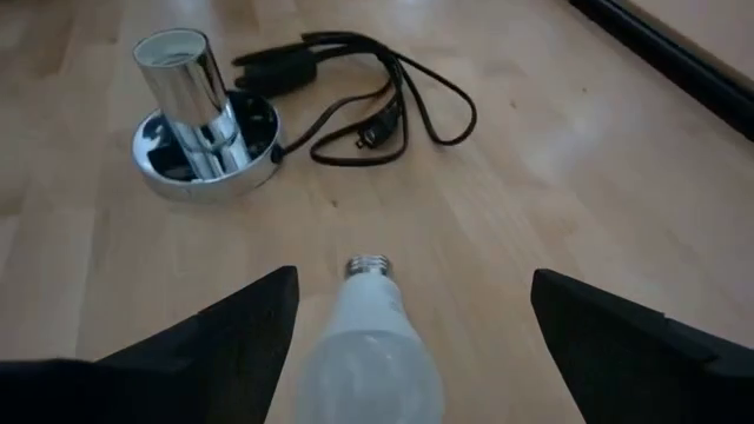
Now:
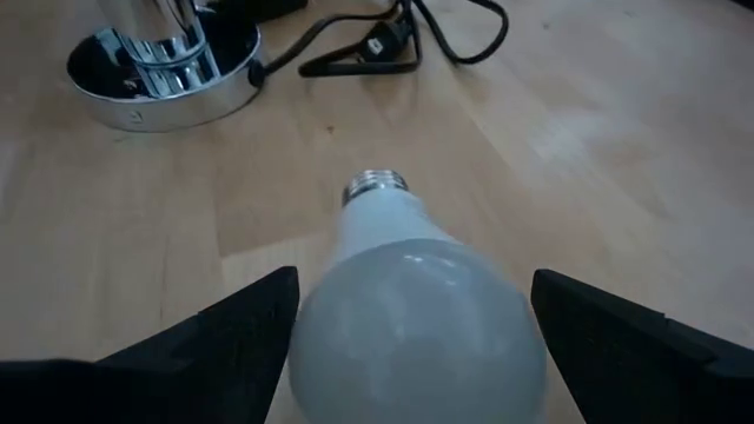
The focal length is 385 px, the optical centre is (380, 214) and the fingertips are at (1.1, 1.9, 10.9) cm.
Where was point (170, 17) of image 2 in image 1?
[207, 101]
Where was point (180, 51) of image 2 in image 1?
[218, 136]
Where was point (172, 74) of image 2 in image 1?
[213, 157]
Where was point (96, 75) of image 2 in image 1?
[155, 159]
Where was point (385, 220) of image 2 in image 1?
[368, 306]
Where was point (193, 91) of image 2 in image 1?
[231, 174]
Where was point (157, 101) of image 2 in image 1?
[203, 183]
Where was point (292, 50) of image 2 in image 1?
[305, 135]
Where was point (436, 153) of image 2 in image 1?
[416, 229]
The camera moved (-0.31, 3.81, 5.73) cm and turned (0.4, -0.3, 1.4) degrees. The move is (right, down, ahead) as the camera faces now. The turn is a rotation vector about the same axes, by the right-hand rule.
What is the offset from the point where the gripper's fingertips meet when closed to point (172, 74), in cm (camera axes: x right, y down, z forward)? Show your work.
Match in image 1: (213, 157)
Lens distortion: small
Corrected for the turn = (213, 157) rotated by (-0.4, 0.3, -1.4) degrees = (214, 164)
Parallax in y = 164 − 74 = 90 px
Pixels from centre = 164 − 214 = -50 px
Depth = (focal length × move down − pixels from centre × move ahead) / parallax = (385 × 3.81 − (-50) × 5.73) / 90 = (1466.85 − (-286.5)) / 90 = 1753.35 / 90 = 19.5 cm
Right of the camera = (x − centre x) × depth / focal length = (172 − 380) × 19.5 / 385 = -10.5 cm
Down from the camera = (y − centre y) × depth / focal length = (74 − 214) × 19.5 / 385 = -7.1 cm
Offset = (right, down, depth) − fingertips = (-10.5, -7.1, 19.5) − (1.1, 1.9, 10.9) = (-11.6, -9.0, 8.6) cm
Between the fingers? no
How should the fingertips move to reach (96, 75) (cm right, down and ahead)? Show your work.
Match in image 1: (155, 159)
Lens distortion: small
Corrected for the turn = (155, 159) rotated by (-0.4, 0.3, -1.4) degrees = (157, 167)
Parallax in y = 167 − 75 = 92 px
Pixels from centre = 167 − 214 = -47 px
Depth = (focal length × move down − pixels from centre × move ahead) / parallax = (385 × 3.81 − (-47) × 5.73) / 92 = (1466.85 − (-269.31)) / 92 = 1736.16 / 92 = 18.9 cm
Right of the camera ≈ -14.2 cm
Down from the camera ≈ -6.9 cm
Offset = (right, down, depth) − fingertips = (-14.2, -6.9, 18.9) − (1.1, 1.9, 10.9) = (-15.3, -8.8, 8.0) cm
Between the fingers? no
